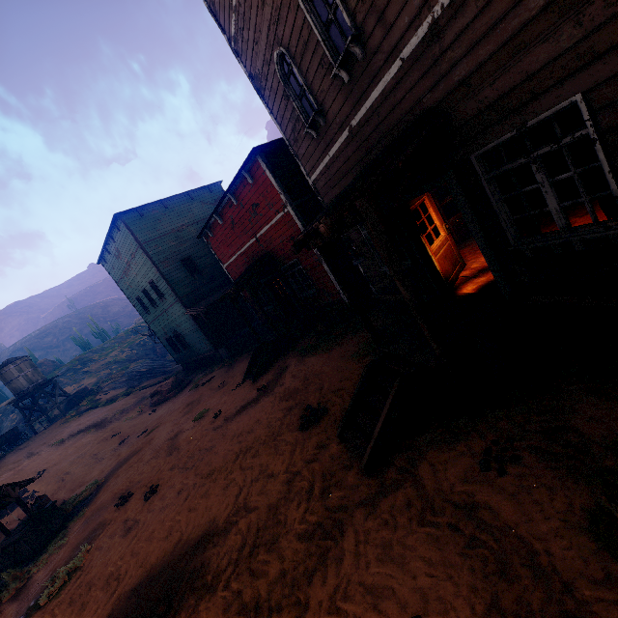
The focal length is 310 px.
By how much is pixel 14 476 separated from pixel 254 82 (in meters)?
24.4

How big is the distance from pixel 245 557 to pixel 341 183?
25.7 ft

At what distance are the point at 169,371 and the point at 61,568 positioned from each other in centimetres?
2608

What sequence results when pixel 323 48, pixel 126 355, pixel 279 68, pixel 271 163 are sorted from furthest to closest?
pixel 126 355
pixel 271 163
pixel 279 68
pixel 323 48

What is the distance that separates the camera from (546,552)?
2873 millimetres

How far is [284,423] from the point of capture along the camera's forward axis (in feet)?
26.5

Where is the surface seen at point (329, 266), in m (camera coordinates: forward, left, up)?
(6.37, -0.43, 0.87)

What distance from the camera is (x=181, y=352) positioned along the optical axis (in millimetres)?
24516

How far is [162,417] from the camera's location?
16641mm

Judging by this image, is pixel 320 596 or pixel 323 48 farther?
pixel 323 48

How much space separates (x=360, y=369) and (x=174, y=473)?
639 cm

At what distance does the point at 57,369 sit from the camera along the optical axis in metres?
43.6

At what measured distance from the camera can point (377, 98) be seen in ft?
17.1

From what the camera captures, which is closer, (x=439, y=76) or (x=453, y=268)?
(x=439, y=76)

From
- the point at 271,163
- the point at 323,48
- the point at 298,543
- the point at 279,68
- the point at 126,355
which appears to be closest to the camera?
the point at 298,543

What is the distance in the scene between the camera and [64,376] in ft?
134

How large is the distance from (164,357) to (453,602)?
1714 inches

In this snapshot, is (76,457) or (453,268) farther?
(76,457)

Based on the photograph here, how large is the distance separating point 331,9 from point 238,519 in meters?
8.96

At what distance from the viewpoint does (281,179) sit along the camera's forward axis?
10750mm

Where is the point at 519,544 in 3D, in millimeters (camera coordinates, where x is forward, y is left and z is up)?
(3045, -2070, -2317)

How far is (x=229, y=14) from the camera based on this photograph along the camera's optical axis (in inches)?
299

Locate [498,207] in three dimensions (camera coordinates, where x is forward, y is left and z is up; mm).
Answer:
(4469, -2744, 1473)
